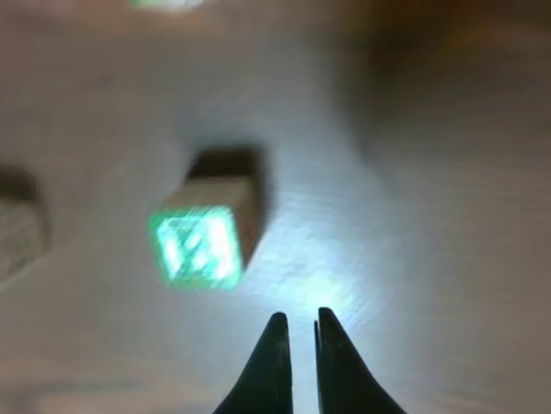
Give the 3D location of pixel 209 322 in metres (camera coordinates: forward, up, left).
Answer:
(0.185, -0.057, 0.032)

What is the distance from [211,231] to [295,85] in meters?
0.06

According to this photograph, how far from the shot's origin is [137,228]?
0.560ft

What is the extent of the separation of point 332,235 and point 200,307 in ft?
0.25

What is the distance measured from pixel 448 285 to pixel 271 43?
117 mm

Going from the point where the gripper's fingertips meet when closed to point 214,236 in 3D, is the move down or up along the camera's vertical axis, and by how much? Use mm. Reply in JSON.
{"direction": "up", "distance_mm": 25}

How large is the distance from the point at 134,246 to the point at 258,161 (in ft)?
0.24

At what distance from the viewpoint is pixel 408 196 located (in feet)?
0.46

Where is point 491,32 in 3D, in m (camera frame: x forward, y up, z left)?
(0.113, 0.055, -0.068)

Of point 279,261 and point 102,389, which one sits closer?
point 279,261

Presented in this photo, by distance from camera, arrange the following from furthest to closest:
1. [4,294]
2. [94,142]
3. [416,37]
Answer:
1. [4,294]
2. [94,142]
3. [416,37]

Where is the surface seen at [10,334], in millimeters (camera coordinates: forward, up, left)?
(219, -73, 152)

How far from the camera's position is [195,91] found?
0.14m

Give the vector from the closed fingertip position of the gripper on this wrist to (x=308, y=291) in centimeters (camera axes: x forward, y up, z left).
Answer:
(7.0, -0.3, -1.1)

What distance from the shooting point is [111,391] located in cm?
22.2

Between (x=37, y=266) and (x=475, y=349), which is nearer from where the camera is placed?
(x=475, y=349)

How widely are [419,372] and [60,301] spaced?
0.18 metres

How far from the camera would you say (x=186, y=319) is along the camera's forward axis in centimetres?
18.7

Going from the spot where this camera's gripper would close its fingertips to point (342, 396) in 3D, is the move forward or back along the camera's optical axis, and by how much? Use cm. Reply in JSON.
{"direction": "back", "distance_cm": 3.9}

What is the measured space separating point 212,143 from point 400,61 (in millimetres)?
74

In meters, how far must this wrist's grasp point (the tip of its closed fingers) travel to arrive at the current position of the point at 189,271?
0.05

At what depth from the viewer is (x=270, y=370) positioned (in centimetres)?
6.4

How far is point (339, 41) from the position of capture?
124 mm

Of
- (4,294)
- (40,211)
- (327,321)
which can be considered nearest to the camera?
(327,321)

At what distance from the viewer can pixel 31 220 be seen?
174 mm

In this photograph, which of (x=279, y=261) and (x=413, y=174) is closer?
(x=413, y=174)

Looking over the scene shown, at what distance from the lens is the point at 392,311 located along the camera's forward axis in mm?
160
